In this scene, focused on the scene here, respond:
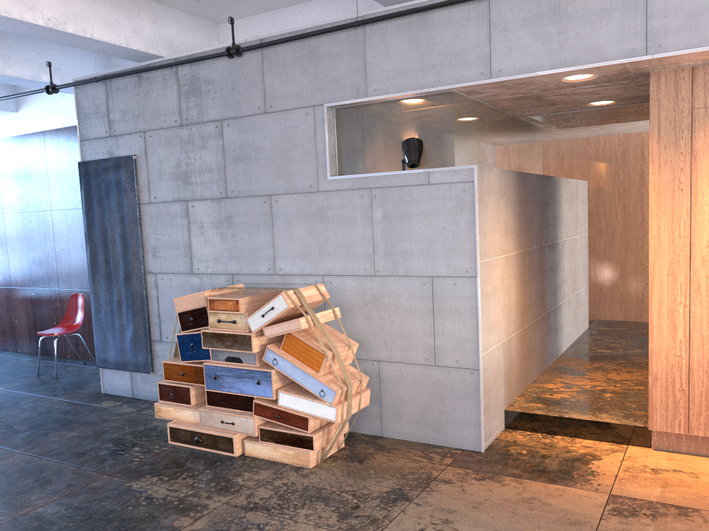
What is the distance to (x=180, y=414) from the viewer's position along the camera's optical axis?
16.8 ft

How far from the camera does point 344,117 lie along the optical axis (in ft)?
16.4

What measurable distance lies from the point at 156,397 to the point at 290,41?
378cm

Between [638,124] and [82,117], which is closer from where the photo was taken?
[82,117]

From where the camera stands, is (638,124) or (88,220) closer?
(88,220)

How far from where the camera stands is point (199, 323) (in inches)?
195

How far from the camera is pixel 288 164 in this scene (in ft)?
17.0

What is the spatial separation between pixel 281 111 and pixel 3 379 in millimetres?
5215

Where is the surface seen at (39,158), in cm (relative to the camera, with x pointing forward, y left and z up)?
(844, 469, 166)

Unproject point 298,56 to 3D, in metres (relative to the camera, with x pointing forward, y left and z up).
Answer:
(5.02, 0.67, 1.82)

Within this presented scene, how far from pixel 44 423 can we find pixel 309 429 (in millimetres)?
2962

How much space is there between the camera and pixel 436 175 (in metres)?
4.56

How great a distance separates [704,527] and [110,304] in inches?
223

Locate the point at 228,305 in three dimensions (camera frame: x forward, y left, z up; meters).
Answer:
(4.65, 1.16, -0.21)

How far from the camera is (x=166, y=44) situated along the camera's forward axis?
20.0ft

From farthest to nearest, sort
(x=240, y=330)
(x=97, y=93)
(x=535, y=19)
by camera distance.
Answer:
1. (x=97, y=93)
2. (x=240, y=330)
3. (x=535, y=19)

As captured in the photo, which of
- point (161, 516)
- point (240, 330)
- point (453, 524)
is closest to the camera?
point (453, 524)

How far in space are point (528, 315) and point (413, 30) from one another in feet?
8.95

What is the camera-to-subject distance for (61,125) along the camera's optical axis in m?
8.18

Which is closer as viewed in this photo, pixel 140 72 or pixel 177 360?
pixel 177 360

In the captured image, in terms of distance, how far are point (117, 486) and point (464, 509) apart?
243cm

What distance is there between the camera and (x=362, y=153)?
496 cm

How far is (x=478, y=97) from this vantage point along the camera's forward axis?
490cm
